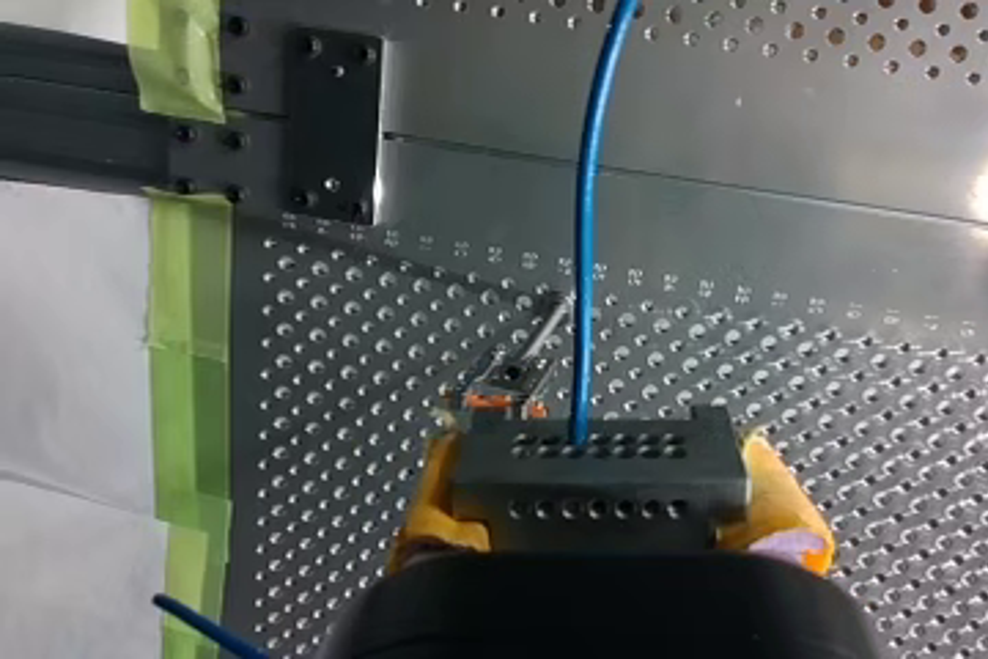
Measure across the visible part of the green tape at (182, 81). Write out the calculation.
Real size ≈ 4.7 cm
Edges: (133, 61), (218, 61)
Size in pixels = 218 − 133 = 85 px
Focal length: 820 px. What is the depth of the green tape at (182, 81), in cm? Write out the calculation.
Distance = focal length × real size ÷ size in pixels = 820 × 4.7 ÷ 85 = 45.3 cm
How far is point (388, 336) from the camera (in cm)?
48.6
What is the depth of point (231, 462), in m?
0.522
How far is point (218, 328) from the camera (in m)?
0.497
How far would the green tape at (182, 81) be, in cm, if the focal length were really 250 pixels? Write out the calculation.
Distance = focal length × real size ÷ size in pixels = 250 × 4.7 ÷ 85 = 13.8 cm
